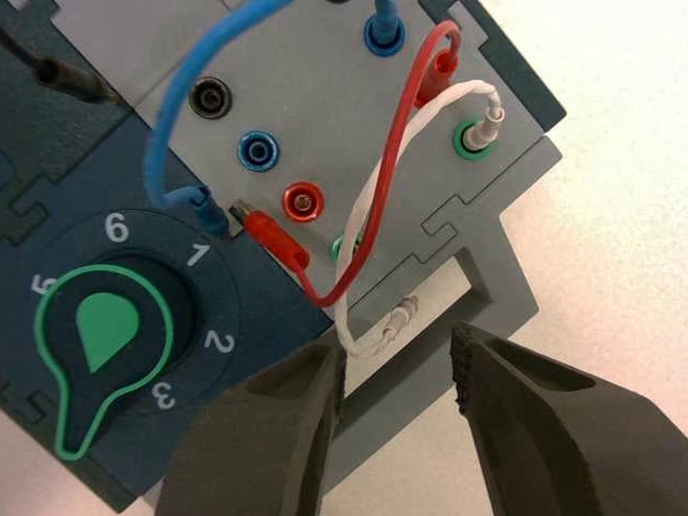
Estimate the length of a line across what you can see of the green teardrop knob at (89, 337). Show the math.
Real size ≈ 4.1 cm
Opposite edges: (44, 294), (142, 388)
Size in pixels = sqrt((142 - 44)^2 + (388 - 294)^2) = 136 px
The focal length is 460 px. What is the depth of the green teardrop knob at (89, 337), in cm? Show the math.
Depth = focal length * real size / size in pixels = 460 * 4.1 / 136 = 13.9 cm
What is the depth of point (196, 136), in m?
0.155
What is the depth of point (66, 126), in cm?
15.3
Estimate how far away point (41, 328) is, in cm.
14.0
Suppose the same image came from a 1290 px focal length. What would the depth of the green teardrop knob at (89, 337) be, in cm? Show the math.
Depth = focal length * real size / size in pixels = 1290 * 4.1 / 136 = 38.9 cm
